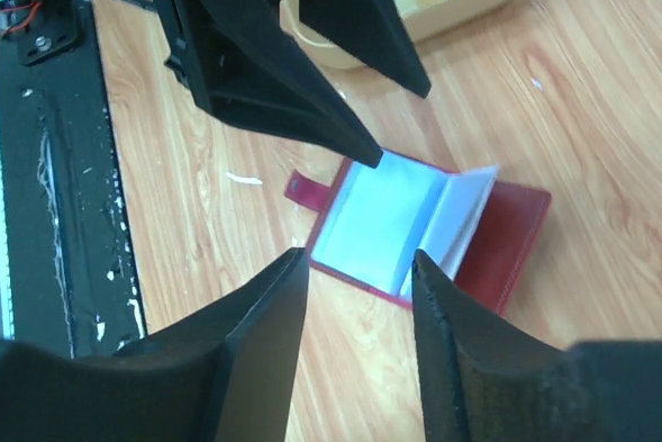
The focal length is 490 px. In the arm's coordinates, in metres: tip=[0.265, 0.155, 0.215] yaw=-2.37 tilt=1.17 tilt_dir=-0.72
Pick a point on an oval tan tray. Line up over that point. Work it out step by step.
Oval tan tray: pixel (453, 9)
Going straight down, the gripper lands at: (420, 309)
Offset right in the image ≈ 0.034 m
Offset up in the image ≈ 0.218 m
Image right, in the arm's axes = (cos(yaw), sin(yaw)) = (cos(-2.37), sin(-2.37)) = (-0.717, -0.697)
Image up, in the arm's axes = (-sin(yaw), cos(yaw)) = (0.697, -0.717)
Move = offset right × image right + offset up × image up = 0.034 × (-0.717, -0.697) + 0.218 × (0.697, -0.717) = (0.128, -0.180) m
Target = tip + move = (0.265, 0.155) + (0.128, -0.180) = (0.393, -0.025) m
Length of the move = √(0.128² + (-0.180)²) = 0.221 m
Already lined up (within 0.02 m)? 0.221 ≥ 0.02, so no
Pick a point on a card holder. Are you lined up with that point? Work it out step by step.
Card holder: pixel (509, 217)
Going straight down, the gripper lands at: (420, 309)
Offset right in the image ≈ 0.062 m
Offset up in the image ≈ 0.055 m
Image right, in the arm's axes = (cos(yaw), sin(yaw)) = (cos(-2.37), sin(-2.37)) = (-0.717, -0.697)
Image up, in the arm's axes = (-sin(yaw), cos(yaw)) = (0.697, -0.717)
Move = offset right × image right + offset up × image up = 0.062 × (-0.717, -0.697) + 0.055 × (0.697, -0.717) = (-0.006, -0.083) m
Target = tip + move = (0.265, 0.155) + (-0.006, -0.083) = (0.259, 0.072) m
Length of the move = √((-0.006)² + (-0.083)²) = 0.083 m
Lined up (within 0.02 m)? 0.083 ≥ 0.02, so no
